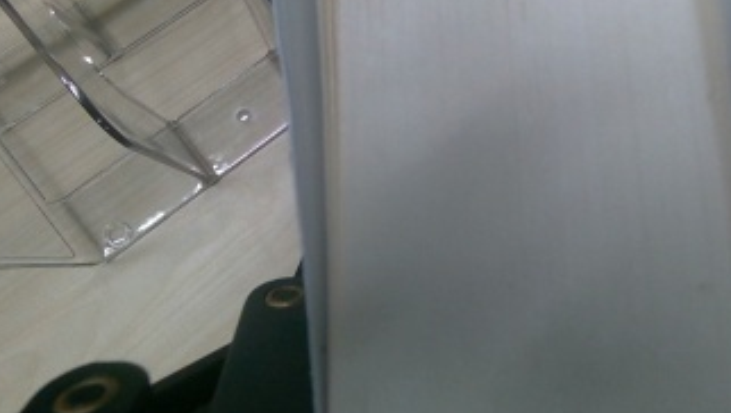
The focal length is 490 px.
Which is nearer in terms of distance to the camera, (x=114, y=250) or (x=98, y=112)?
(x=98, y=112)

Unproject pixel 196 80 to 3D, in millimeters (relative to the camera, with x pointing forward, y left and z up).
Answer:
(319, 107, 81)

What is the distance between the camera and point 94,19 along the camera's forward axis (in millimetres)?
320

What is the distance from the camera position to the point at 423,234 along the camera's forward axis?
0.200 feet

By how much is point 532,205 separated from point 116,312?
306 millimetres

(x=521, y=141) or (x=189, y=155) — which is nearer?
(x=521, y=141)

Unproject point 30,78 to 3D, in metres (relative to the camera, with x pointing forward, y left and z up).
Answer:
(0.318, 0.207, 0.080)

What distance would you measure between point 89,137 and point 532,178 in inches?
12.66

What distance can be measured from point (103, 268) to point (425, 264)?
29.9 centimetres

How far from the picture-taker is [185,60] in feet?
1.05

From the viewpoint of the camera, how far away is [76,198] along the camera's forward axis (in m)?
0.31

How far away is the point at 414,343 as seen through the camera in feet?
0.20

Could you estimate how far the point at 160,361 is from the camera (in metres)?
0.31

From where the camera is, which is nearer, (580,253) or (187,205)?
(580,253)

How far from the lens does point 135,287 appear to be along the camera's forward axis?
309mm

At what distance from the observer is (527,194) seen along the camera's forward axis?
5.9 cm

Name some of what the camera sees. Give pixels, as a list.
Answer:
- stand (98, 125)
